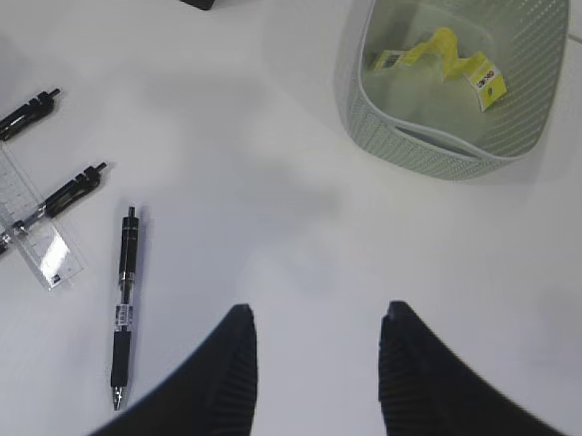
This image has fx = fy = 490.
The approach-axis offset between the TCP and the basket at (431, 133) is 23.2 cm.
Relative to my fingers, the pen at (130, 222) is on my left.
Moving straight along its axis, the tool tip reaches the level of the ruler at (47, 253) after 23.0 cm.
Measured along the approach axis, the fingertips are short of the pen at (130, 222) by 24.1 cm.
